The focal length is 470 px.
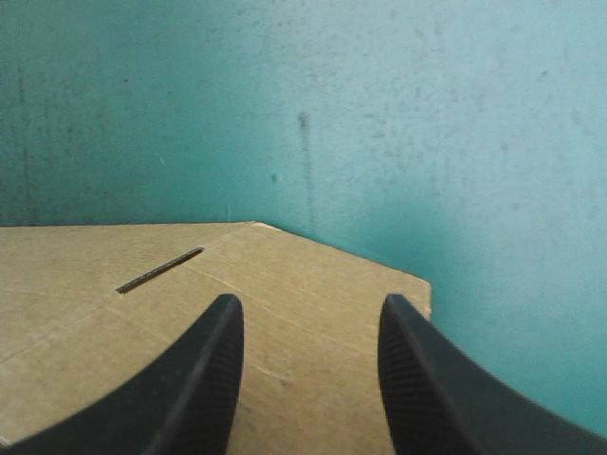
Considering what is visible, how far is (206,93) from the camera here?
286mm

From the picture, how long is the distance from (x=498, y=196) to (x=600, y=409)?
0.390 ft

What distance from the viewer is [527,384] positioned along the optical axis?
24.6cm

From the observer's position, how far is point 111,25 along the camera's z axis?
0.979 feet

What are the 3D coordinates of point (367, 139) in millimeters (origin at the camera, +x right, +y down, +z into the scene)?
(37, -37, 265)

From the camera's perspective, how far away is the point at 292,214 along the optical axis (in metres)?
0.275

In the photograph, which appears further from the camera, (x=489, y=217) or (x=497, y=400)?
(x=489, y=217)

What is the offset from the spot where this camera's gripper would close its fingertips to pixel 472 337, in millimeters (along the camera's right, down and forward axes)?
(90, 39, 130)

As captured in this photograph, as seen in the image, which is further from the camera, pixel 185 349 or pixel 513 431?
pixel 185 349

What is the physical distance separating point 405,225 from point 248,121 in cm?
11.0

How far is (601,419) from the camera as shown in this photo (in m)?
0.238

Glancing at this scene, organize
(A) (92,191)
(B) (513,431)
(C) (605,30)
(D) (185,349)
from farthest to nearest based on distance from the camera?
1. (A) (92,191)
2. (C) (605,30)
3. (D) (185,349)
4. (B) (513,431)

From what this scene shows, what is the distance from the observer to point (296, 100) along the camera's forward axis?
0.898ft

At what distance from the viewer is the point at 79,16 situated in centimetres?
30.3

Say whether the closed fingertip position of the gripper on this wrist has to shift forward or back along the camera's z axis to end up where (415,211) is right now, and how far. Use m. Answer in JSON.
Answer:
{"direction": "forward", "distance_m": 0.137}

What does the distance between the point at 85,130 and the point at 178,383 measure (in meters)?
0.267

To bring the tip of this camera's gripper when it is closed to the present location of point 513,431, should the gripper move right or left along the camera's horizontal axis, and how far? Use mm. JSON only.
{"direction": "right", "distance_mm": 27}

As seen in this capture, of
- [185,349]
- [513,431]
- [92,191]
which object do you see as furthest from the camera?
[92,191]

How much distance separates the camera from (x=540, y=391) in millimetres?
245

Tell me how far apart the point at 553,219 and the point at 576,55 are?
8.4 cm

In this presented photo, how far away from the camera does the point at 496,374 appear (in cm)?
25.0

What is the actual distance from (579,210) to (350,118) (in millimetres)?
128

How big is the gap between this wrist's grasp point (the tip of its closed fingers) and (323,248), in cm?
14.3

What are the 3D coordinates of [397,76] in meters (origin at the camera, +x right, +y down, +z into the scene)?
(0.053, -0.072, 0.261)

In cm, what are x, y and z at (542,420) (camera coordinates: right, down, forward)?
(3.4, 3.1, 6.8)

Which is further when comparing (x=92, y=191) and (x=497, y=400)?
(x=92, y=191)
